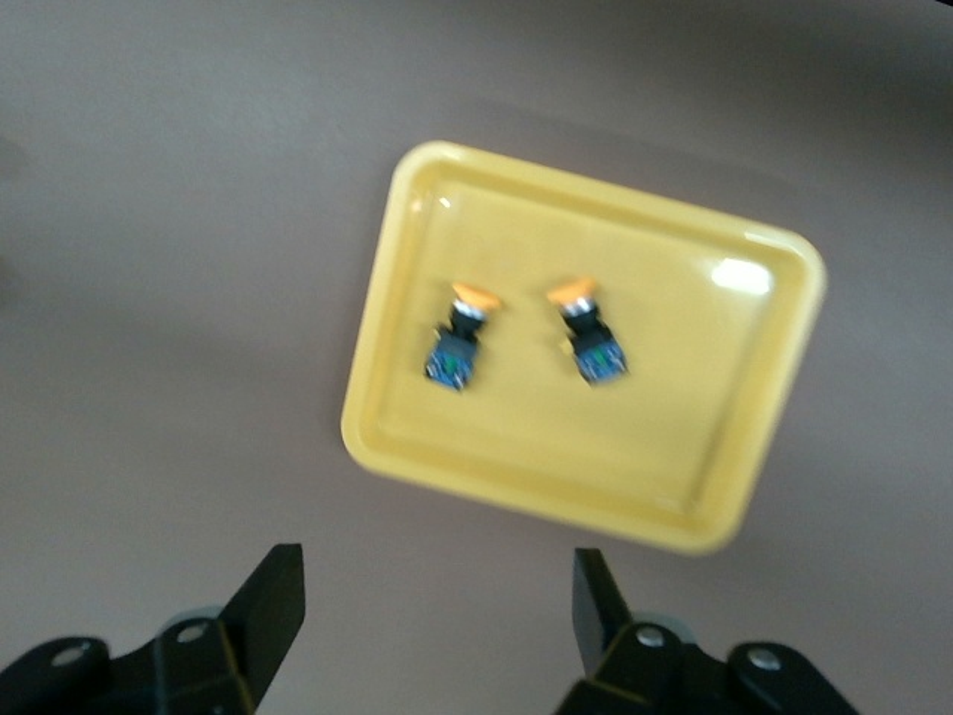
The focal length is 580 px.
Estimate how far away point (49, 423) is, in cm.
51.1
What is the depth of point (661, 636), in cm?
10.8
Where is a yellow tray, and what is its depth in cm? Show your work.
Pixel: (649, 455)
Endpoints: (368, 296), (782, 403)
Size in the image = √((782 - 368)² + (403 - 296)²) = 428 px
Physical size ≈ 33.8 cm
Distance from the camera = focal length · physical size / size in the image = 580 · 33.8 / 428 = 45.8 cm
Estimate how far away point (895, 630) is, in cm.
50.5
